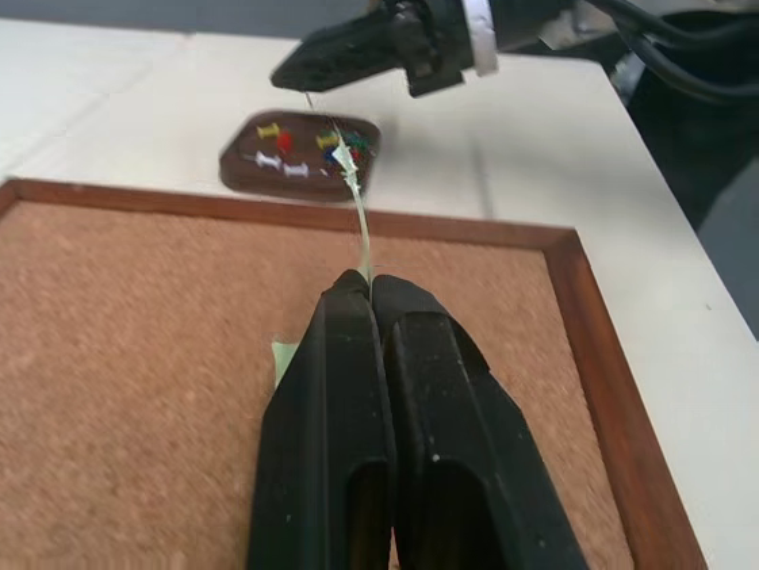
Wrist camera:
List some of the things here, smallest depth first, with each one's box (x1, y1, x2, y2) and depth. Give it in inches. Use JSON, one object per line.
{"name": "white push pin", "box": [284, 162, 308, 177], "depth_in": 11.6}
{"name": "brown tray", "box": [221, 110, 380, 202], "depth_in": 12.2}
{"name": "red push pin", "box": [276, 131, 292, 156], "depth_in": 12.7}

